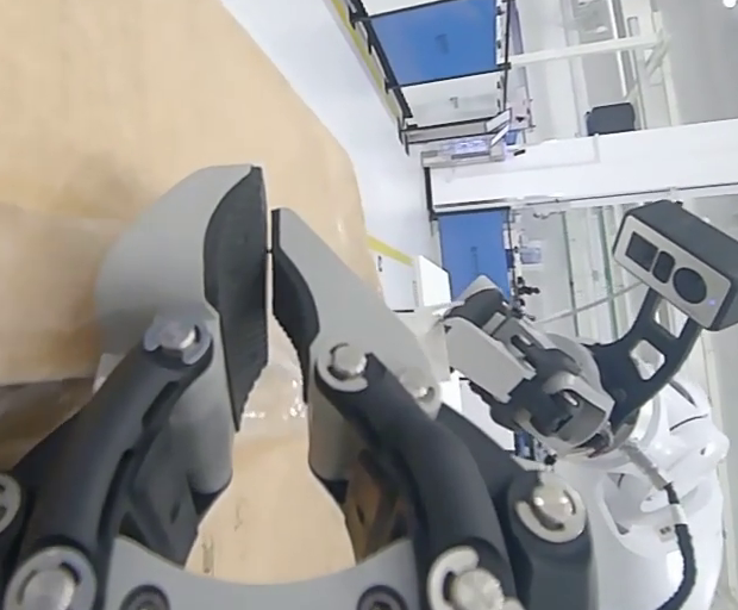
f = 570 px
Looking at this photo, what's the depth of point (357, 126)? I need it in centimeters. 388
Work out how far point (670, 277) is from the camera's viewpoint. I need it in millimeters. 314
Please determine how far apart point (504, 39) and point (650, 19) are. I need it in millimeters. 2557
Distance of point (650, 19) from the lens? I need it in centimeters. 573
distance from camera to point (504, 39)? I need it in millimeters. 4151
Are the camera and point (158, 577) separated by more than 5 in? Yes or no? No.
